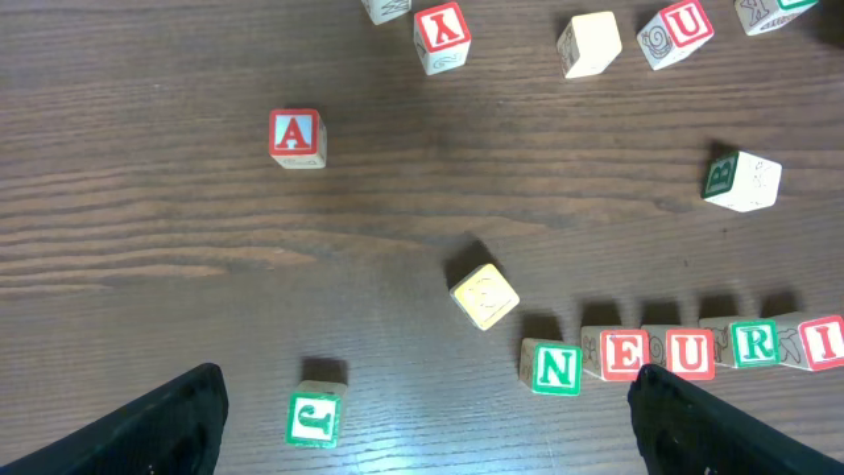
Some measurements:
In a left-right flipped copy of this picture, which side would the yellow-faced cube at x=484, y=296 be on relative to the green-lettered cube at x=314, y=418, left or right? left
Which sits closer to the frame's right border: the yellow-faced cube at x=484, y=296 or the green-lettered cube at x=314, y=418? the yellow-faced cube
